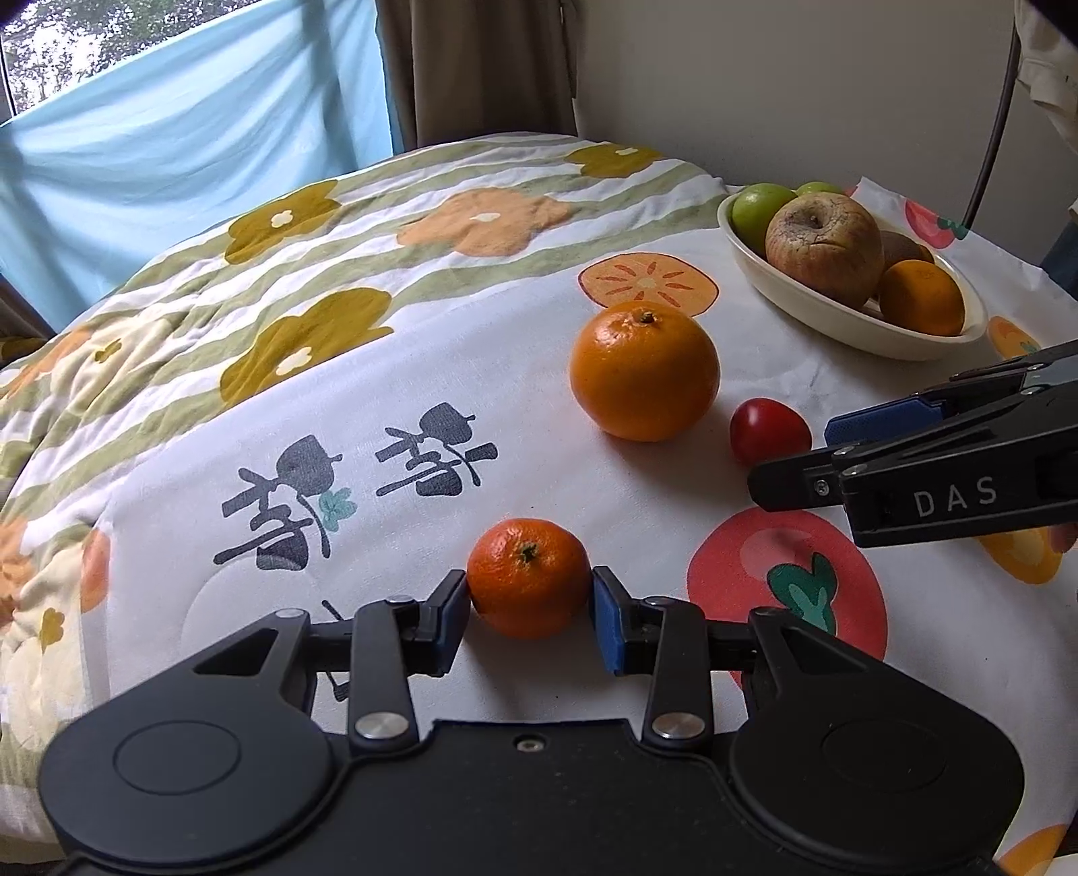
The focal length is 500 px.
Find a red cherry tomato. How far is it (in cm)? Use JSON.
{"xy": [770, 430], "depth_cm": 17.9}
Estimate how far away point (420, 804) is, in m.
0.05
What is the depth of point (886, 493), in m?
0.10
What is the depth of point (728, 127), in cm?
88.3
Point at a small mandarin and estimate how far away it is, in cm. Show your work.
Position in the image: (529, 578)
Edges: (528, 518), (528, 639)
Apparent size = 639 - 518 = 121 px
Real size ≈ 3.5 cm
Depth = focal length * real size / apparent size = 500 * 3.5 / 121 = 14.5 cm
